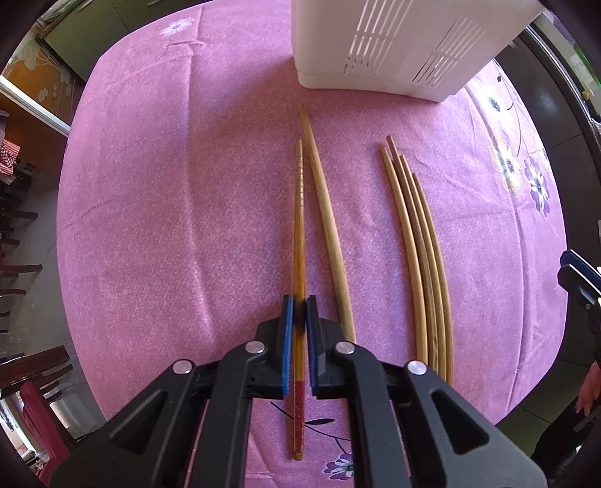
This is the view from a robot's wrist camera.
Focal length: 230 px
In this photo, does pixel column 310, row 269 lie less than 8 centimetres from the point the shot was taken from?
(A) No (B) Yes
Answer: (A)
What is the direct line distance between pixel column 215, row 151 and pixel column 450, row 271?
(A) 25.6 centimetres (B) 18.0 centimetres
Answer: (B)
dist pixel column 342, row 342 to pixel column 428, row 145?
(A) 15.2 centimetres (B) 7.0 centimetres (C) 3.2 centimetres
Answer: (A)
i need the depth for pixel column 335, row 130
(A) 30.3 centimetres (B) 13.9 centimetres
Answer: (B)
